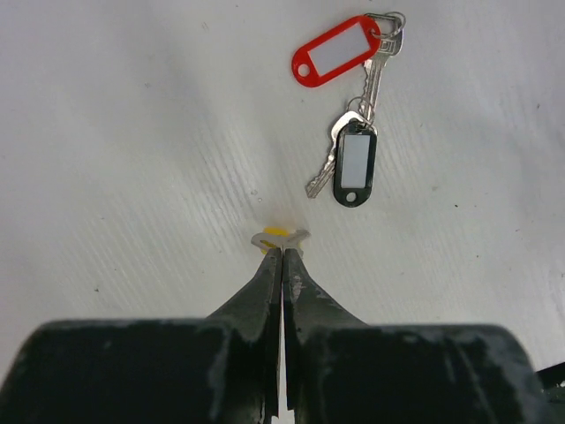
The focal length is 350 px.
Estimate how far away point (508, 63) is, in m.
0.182
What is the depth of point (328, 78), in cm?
18.1
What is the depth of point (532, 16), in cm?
17.6
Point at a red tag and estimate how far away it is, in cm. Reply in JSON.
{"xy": [350, 43], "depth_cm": 17.6}
